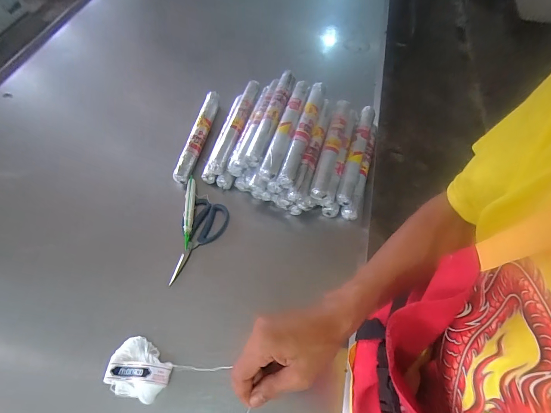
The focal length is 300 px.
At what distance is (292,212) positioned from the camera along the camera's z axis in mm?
643

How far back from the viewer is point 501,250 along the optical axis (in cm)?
23.8

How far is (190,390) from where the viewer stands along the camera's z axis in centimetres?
49.0

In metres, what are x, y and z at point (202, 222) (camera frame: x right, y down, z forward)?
(-0.155, 0.033, 0.638)

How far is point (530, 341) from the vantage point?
0.741 ft

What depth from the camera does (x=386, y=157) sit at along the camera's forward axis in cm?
181.4

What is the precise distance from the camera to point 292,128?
62.8 cm

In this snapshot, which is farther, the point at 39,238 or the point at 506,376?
the point at 39,238

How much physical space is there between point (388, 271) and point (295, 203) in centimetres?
27.6

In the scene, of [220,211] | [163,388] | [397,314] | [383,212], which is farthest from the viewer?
[383,212]

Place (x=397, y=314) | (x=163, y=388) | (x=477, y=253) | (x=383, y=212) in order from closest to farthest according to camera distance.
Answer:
(x=477, y=253) < (x=397, y=314) < (x=163, y=388) < (x=383, y=212)

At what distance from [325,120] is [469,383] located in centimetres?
55.1

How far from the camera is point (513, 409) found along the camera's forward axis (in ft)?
0.720

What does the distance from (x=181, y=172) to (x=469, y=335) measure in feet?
1.904

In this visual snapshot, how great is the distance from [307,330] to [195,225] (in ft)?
1.271

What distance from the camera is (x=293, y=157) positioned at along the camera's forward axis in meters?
0.583

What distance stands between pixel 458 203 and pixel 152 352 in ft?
1.687

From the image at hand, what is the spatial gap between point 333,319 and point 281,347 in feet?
0.204

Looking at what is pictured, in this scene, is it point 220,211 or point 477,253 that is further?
point 220,211

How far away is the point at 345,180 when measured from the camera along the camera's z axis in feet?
2.108

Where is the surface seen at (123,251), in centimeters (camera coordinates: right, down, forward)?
(-36.0, 10.8, 71.0)

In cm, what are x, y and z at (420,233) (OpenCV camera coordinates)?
(18.0, 3.3, 37.2)

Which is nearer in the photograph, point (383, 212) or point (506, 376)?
point (506, 376)
